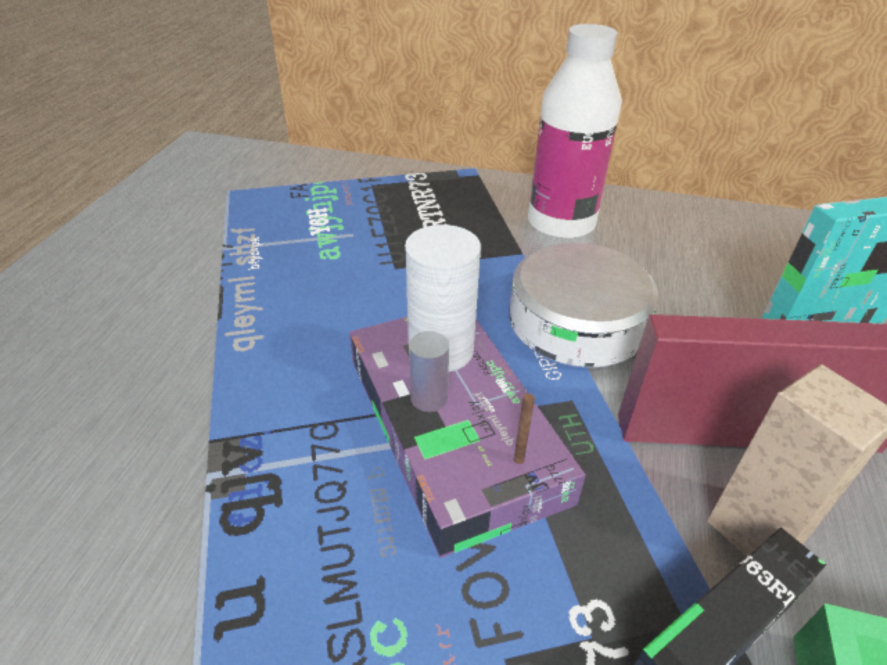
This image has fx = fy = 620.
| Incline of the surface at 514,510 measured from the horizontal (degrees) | 90 |
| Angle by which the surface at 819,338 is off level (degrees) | 2 |
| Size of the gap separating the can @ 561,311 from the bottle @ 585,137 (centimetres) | 6 |
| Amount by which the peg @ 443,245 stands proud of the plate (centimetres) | 7 |
